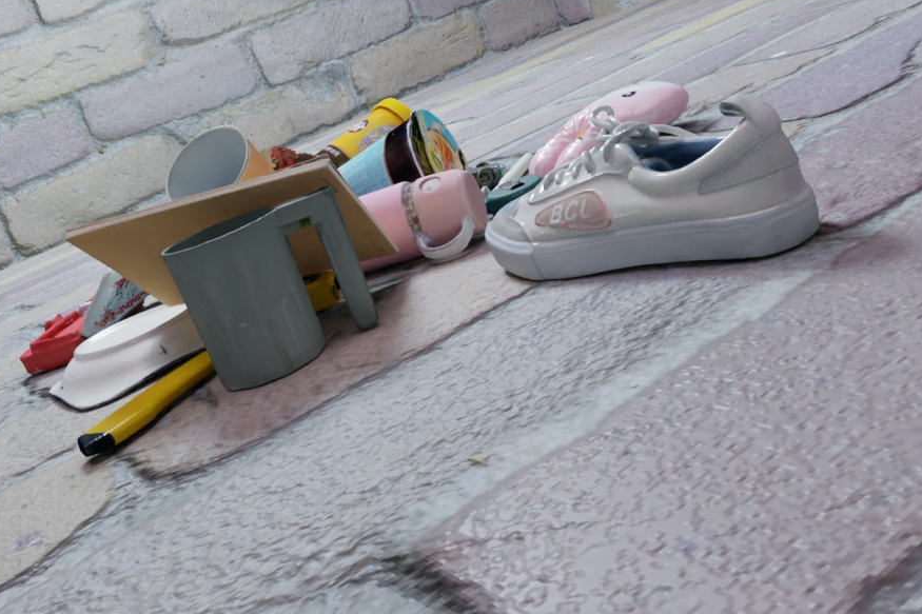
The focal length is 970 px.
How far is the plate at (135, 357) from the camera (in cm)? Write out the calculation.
Edge pixels: (53, 396), (190, 316)
True size ≈ 13.8 cm
Size in the image = √((190 - 53)² + (396 - 316)²) = 159 px
Depth = focal length × true size / size in the image = 970 × 13.8 / 159 = 84.2 cm
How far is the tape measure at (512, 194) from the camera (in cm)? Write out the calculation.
Edge pixels: (487, 212), (541, 177)
True size ≈ 5.7 cm
Size in the image = √((541 - 487)² + (212 - 177)²) = 64 px
Depth = focal length × true size / size in the image = 970 × 5.7 / 64 = 86.4 cm
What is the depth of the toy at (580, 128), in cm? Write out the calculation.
Edge pixels: (529, 162), (688, 97)
True size ≈ 16.5 cm
Size in the image = √((688 - 529)² + (162 - 97)²) = 172 px
Depth = focal length × true size / size in the image = 970 × 16.5 / 172 = 93.1 cm
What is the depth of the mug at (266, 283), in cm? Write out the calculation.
Edge pixels: (194, 324), (357, 254)
True size ≈ 12.1 cm
Size in the image = √((357 - 194)² + (324 - 254)²) = 177 px
Depth = focal length × true size / size in the image = 970 × 12.1 / 177 = 66.3 cm
